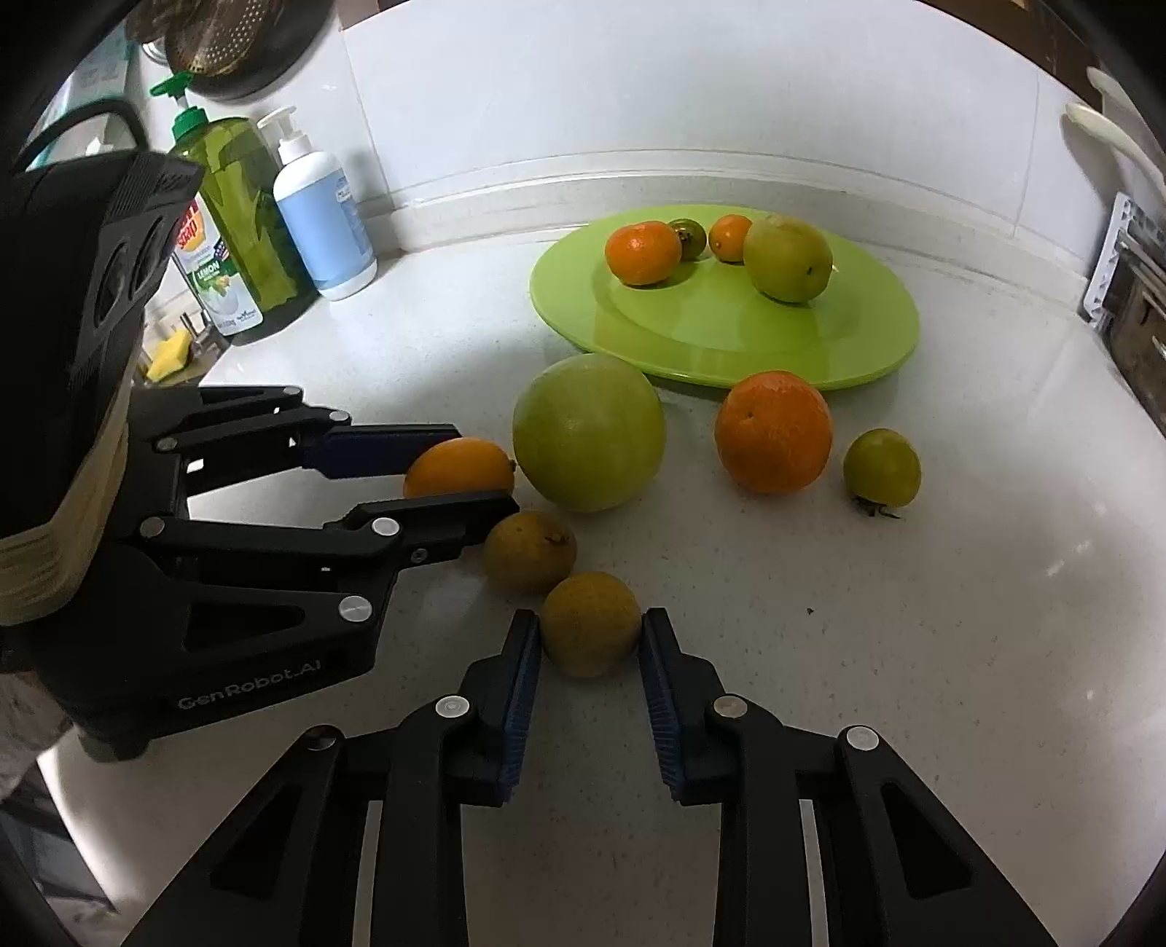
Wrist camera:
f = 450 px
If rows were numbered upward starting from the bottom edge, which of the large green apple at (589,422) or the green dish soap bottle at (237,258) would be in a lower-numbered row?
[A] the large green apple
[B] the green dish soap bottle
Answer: A
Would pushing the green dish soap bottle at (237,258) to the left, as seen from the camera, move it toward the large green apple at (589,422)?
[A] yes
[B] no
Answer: B
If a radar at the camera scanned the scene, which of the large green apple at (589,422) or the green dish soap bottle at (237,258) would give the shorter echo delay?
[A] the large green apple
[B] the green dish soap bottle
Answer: A
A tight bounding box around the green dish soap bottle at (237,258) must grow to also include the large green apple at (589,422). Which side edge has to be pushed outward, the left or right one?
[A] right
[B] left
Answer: A
